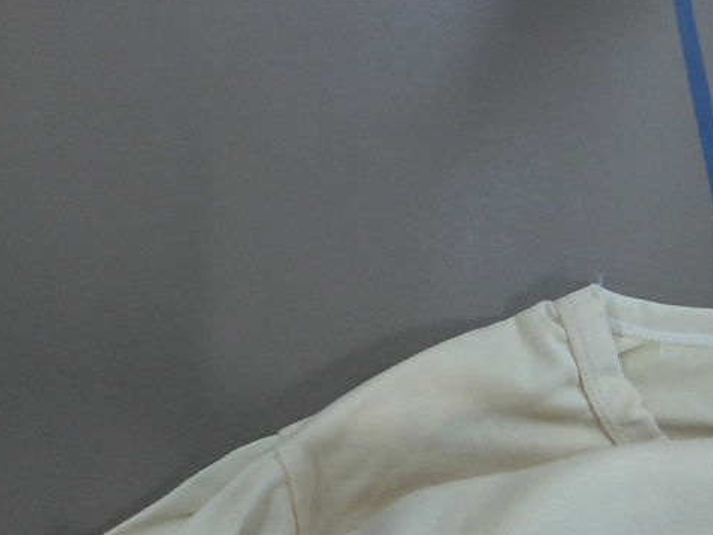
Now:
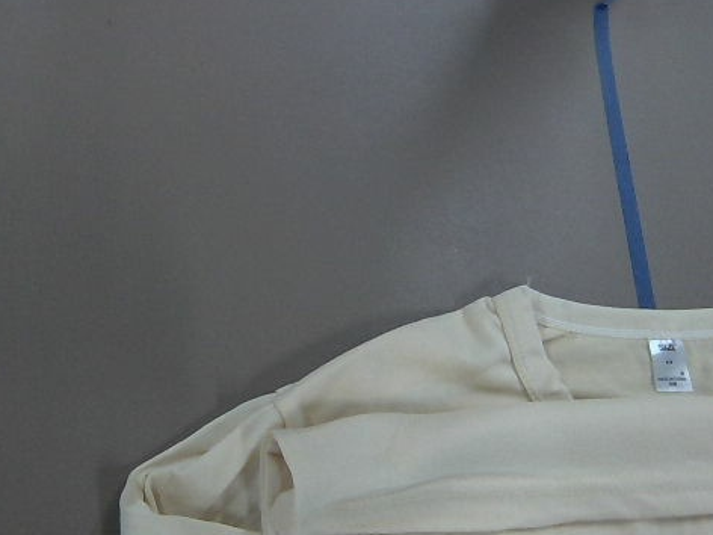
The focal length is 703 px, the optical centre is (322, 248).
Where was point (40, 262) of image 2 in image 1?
out of view
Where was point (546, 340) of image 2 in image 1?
[621, 353]
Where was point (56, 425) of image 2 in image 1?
out of view
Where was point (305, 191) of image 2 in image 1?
[313, 170]
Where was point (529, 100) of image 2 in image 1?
[591, 48]
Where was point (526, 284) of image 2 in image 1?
[597, 283]
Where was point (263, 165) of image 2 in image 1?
[259, 138]
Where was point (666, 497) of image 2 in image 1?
out of view
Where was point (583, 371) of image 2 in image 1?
[670, 392]
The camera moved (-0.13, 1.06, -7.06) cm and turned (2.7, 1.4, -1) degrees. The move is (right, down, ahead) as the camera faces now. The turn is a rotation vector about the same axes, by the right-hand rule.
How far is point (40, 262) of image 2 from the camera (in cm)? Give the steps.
In image 1: out of view, so can't triangulate
Depth by eye ≈ 29.8 cm
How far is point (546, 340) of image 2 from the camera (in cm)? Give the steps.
In image 1: (621, 353)
Lens distortion: small
Corrected for the turn = (621, 353) rotated by (-2.7, -1.4, 1) degrees = (601, 391)
Parallax in x = 601 − 546 = 55 px
Pixels from centre = 601 − 322 = 279 px
Depth = (focal length × move right − pixels from centre × move ahead) / parallax = (703 × (-0.13) − 279 × (-7.06)) / 55 = (-91.39 − (-1969.74)) / 55 = 1878.35 / 55 = 34.2 cm
